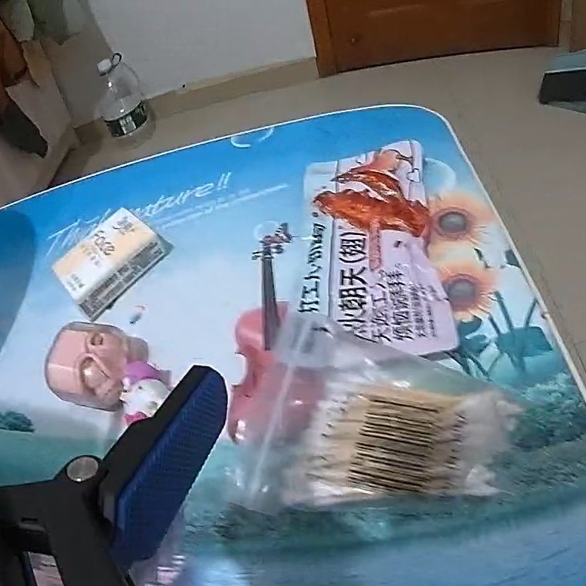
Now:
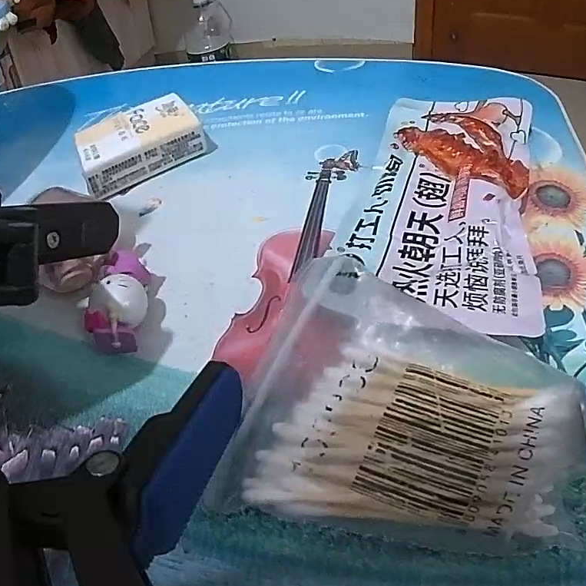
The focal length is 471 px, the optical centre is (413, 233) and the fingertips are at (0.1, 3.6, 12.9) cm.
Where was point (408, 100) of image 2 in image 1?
[317, 165]
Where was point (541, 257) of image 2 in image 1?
[449, 280]
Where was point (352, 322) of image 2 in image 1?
[322, 372]
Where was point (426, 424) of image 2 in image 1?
[387, 435]
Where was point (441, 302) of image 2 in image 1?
[379, 340]
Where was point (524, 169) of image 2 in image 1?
[422, 207]
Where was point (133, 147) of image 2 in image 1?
[107, 269]
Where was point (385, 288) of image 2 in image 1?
[337, 339]
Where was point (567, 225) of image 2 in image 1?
[468, 245]
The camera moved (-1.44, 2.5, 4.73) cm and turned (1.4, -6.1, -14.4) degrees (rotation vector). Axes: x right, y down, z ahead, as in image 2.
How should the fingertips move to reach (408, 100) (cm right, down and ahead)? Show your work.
In image 1: (317, 165)
Lens distortion: small
Corrected for the turn = (317, 165) rotated by (-1.4, 6.1, 14.4) degrees = (386, 162)
Disparity in y = 162 - 100 = 62 px
Pixels from centre = 162 - 233 = -71 px
Depth = (focal length * move down - pixels from centre * move ahead) / disparity = (471 * 2.5 - (-71) * 4.73) / 62 = (1177.5 - (-335.83)) / 62 = 1513.33 / 62 = 24.4 cm
Right of the camera ≈ -0.3 cm
Down from the camera ≈ -7.1 cm
Offset = (right, down, depth) - fingertips = (-0.3, -7.1, 24.4) - (0.1, 3.6, 12.9) = (-0.4, -10.7, 11.5) cm
If I closed now, would that point be between the fingertips? no
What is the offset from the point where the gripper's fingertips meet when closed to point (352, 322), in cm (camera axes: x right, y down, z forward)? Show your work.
In image 1: (322, 372)
Lens distortion: too large to triangulate
Estimated depth ≈ 12.0 cm
Right of the camera = (x - centre x) * depth / focal length = (352 - 413) * 12.0 / 471 = -1.6 cm
Down from the camera = (y - centre y) * depth / focal length = (322 - 233) * 12.0 / 471 = 2.3 cm
Offset = (right, down, depth) - fingertips = (-1.6, 2.3, 12.0) - (0.1, 3.6, 12.9) = (-1.7, -1.3, -0.9) cm
If I closed now, would that point be between the fingertips? maybe
